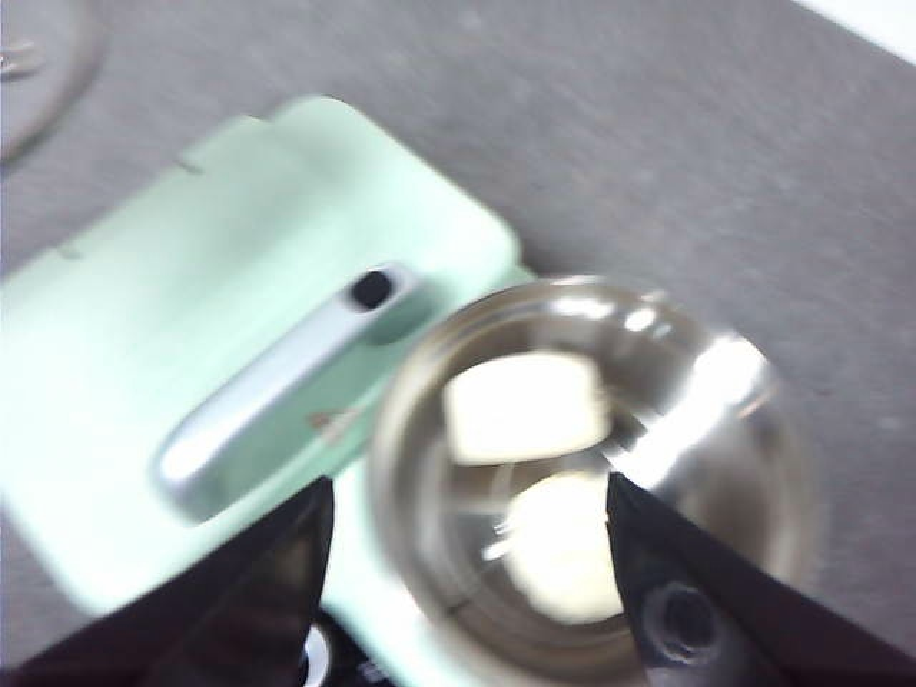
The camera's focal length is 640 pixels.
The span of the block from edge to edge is 42 mm.
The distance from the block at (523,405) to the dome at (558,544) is 52 mm.
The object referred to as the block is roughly 68 mm long.
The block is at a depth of 247 mm.
